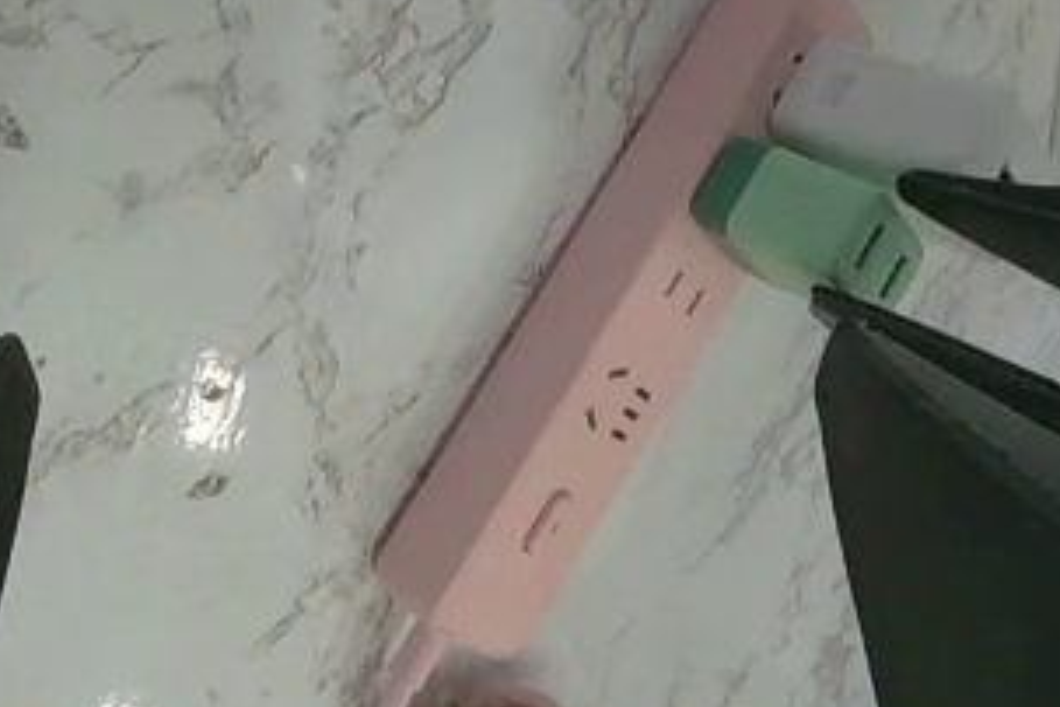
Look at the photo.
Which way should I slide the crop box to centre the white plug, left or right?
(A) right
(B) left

(A) right

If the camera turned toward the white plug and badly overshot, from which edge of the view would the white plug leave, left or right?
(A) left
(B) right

(A) left

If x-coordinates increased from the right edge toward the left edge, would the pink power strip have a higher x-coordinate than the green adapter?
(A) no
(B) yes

(B) yes

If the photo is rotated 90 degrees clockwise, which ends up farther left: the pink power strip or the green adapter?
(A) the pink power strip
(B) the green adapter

(A) the pink power strip

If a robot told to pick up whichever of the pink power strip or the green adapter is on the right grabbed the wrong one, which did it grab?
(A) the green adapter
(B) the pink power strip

(B) the pink power strip

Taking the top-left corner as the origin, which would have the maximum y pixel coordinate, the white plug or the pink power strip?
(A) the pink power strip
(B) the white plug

(A) the pink power strip

